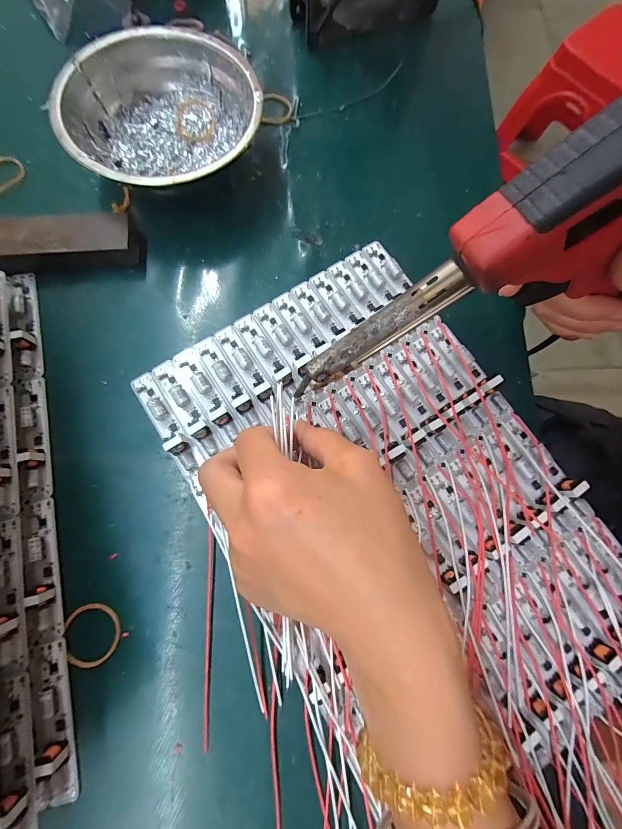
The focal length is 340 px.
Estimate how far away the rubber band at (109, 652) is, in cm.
18.3
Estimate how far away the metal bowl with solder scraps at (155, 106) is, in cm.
23.1
